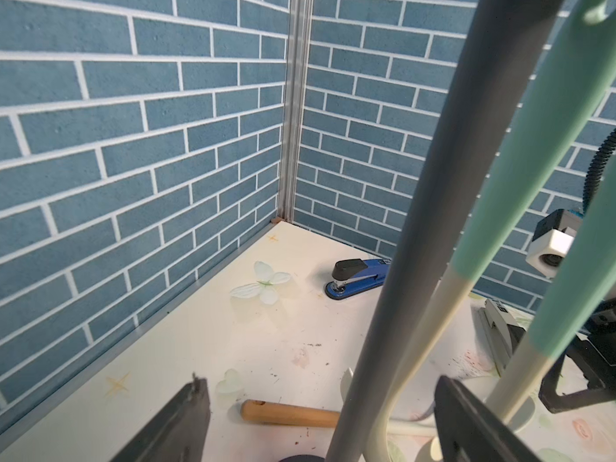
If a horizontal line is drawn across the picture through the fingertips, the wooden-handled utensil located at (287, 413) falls below it.
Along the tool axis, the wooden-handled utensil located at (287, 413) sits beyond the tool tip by 15.1 cm.
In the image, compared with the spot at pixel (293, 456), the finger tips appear higher.
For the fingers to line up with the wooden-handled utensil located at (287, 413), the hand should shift 3.9 cm to the left.
